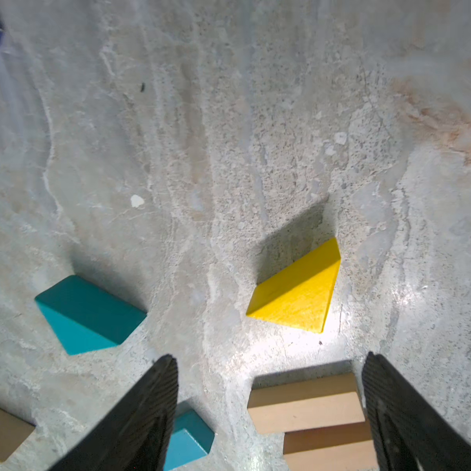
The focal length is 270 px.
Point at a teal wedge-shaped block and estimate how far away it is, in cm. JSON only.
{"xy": [93, 319], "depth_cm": 16.2}
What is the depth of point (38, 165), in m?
0.16
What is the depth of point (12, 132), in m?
0.16
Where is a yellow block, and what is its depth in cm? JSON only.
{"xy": [291, 298], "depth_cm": 13.2}
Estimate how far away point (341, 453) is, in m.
0.18
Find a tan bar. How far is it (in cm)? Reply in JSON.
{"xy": [318, 403], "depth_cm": 17.5}
